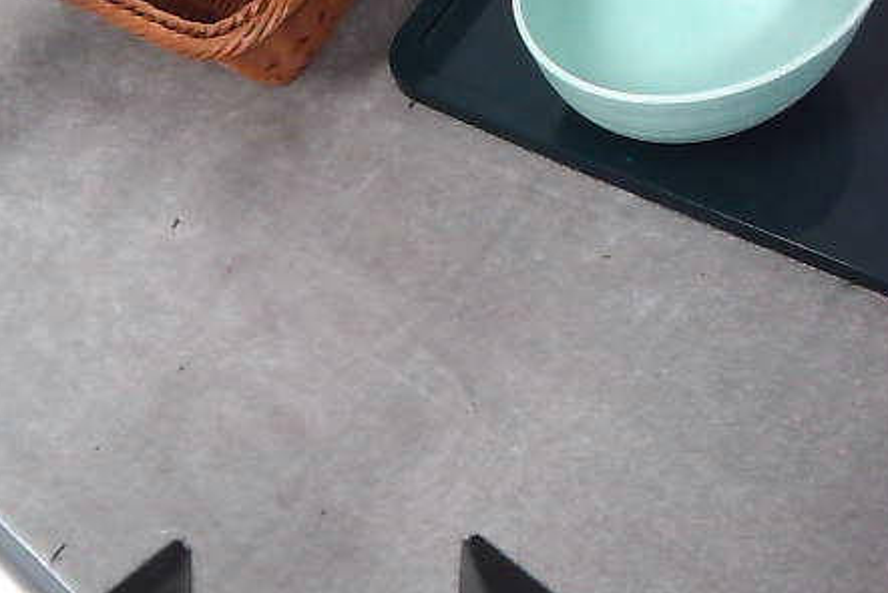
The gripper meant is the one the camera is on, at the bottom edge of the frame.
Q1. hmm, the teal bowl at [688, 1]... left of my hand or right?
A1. Should be right.

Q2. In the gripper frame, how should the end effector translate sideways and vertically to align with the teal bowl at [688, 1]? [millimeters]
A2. The gripper should go 146 mm right and 71 mm up.

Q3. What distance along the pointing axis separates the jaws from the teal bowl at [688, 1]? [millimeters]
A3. Roughly 284 mm.

